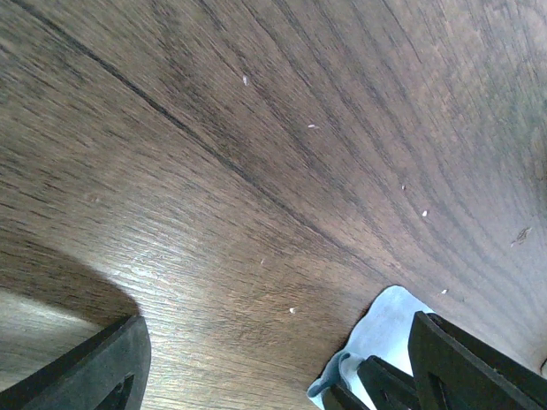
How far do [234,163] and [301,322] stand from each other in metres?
0.074

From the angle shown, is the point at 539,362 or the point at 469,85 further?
the point at 539,362

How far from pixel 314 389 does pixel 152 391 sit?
0.081 m

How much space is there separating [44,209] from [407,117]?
0.364ft

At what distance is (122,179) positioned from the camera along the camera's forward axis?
0.079 metres

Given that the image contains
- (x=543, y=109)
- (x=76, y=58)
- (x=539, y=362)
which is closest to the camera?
(x=76, y=58)

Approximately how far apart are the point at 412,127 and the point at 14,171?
117mm

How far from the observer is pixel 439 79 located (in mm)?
121

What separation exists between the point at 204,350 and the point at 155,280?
35mm

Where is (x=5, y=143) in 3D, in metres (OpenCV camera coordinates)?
(-0.050, -0.012, 0.065)

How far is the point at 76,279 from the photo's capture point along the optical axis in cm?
8.2

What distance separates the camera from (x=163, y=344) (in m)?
0.103

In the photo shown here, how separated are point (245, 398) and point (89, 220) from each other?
0.097 m

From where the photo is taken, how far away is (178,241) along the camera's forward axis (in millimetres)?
92

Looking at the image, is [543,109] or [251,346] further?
[543,109]

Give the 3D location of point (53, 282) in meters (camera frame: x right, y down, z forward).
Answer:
(-0.051, 0.018, 0.079)

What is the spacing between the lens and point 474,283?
210 mm

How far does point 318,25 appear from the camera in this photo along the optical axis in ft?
0.292

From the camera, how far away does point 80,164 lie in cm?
7.3

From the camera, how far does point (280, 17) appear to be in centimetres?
8.3

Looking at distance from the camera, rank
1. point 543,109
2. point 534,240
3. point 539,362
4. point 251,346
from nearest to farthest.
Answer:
1. point 251,346
2. point 543,109
3. point 534,240
4. point 539,362

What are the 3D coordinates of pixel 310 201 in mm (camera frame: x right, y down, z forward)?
(12, -1, 112)

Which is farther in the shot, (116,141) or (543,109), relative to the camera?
(543,109)
